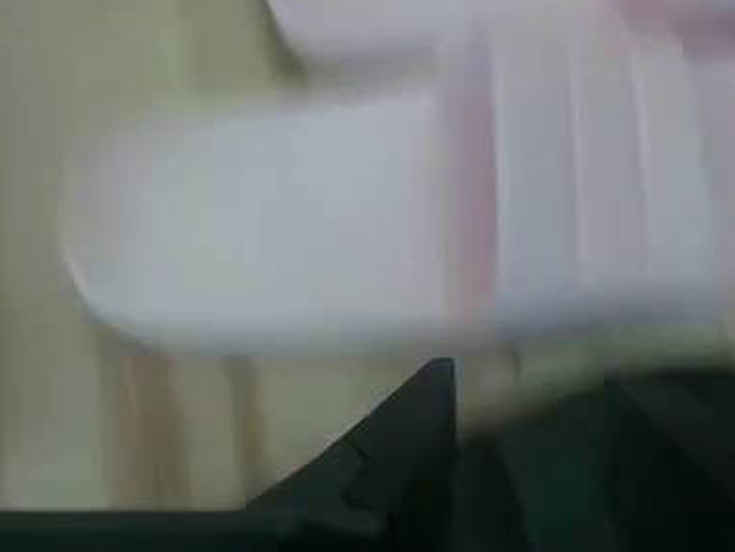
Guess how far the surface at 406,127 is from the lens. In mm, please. 211
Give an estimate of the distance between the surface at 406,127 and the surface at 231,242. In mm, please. 68
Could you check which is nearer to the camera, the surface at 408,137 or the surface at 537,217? surface at 537,217
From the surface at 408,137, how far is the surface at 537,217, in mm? 57
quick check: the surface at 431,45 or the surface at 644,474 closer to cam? surface at 644,474
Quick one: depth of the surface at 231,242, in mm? 211
